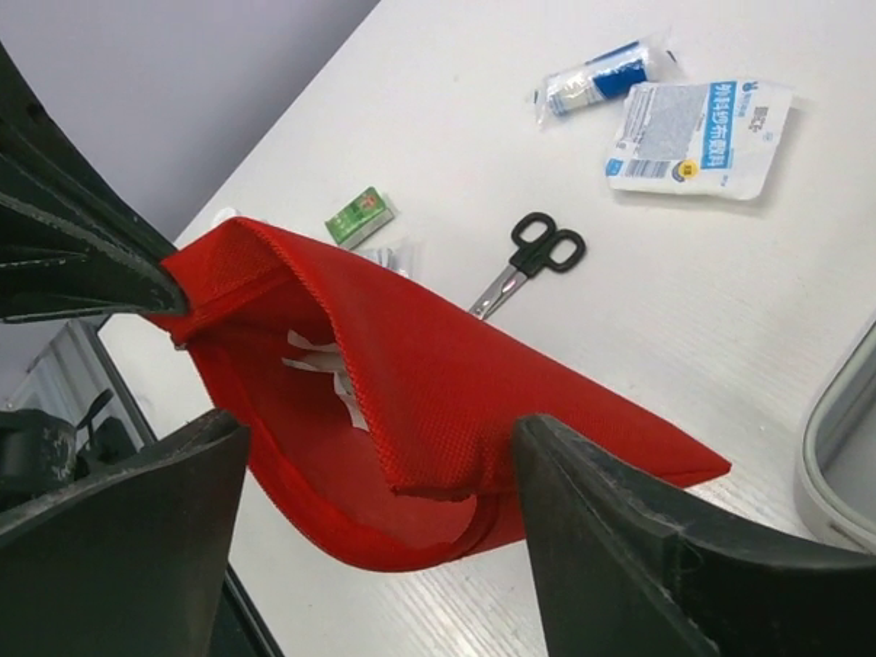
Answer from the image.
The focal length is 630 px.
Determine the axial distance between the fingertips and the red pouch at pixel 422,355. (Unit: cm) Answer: About 1.4 centimetres
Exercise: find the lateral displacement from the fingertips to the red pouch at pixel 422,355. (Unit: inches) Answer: 0.4 inches to the right
